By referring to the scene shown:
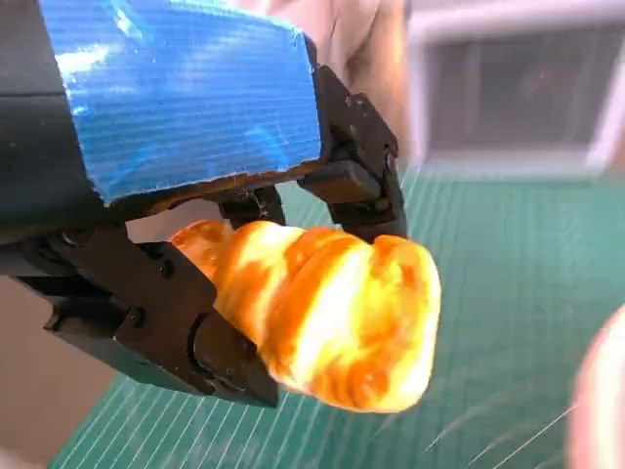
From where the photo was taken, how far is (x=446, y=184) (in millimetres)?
335

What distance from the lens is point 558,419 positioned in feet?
0.597

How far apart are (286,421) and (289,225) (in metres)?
0.169

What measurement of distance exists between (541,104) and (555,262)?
891mm

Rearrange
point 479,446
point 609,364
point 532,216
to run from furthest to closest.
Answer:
point 532,216 > point 479,446 > point 609,364

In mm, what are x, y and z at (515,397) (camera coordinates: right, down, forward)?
(104, 82, 193)

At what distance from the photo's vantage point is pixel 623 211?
271mm

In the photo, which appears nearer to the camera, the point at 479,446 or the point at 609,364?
the point at 609,364

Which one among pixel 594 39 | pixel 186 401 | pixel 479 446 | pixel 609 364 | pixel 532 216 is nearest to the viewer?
pixel 609 364

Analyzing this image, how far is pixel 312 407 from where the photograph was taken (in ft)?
0.691

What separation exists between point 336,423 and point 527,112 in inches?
40.79

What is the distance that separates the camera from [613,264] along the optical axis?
0.240 m

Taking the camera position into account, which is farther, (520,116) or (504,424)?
(520,116)

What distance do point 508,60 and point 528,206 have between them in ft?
2.631

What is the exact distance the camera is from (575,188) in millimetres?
298

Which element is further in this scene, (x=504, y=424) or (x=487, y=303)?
(x=487, y=303)

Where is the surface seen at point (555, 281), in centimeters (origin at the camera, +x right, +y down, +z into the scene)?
(15.4, 2.8, 23.9)

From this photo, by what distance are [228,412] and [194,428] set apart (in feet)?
0.066

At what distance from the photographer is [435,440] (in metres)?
0.186

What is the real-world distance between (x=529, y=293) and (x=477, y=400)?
0.081m

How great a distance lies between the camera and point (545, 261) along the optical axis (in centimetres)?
25.3

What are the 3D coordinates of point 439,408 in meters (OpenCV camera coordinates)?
(0.066, 0.089, 0.197)

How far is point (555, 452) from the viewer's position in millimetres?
172
